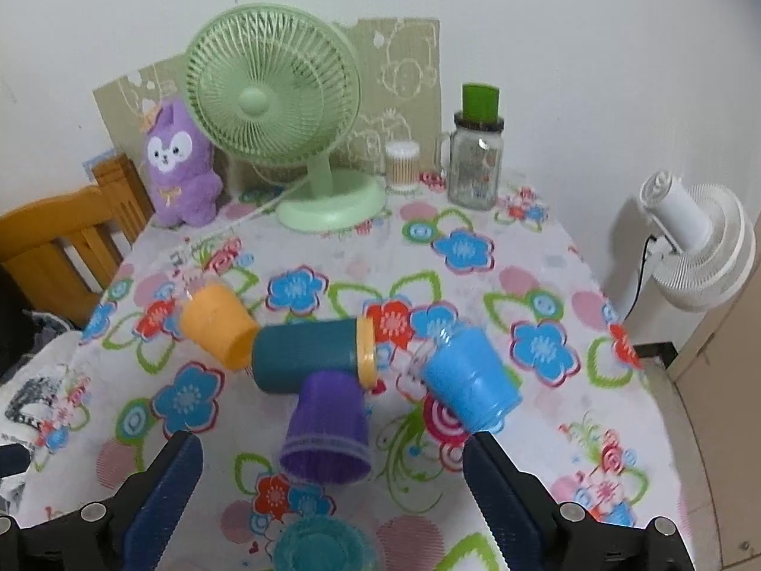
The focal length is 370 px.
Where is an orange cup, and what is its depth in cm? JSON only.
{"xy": [214, 318], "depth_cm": 34.1}
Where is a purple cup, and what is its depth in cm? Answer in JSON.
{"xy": [332, 460], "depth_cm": 26.6}
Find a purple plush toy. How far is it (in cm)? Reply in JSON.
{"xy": [184, 183], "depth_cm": 51.6}
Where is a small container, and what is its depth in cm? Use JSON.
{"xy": [401, 157], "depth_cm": 50.2}
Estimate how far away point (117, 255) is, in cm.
72.7
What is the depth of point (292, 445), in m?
0.234
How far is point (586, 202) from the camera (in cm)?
60.0
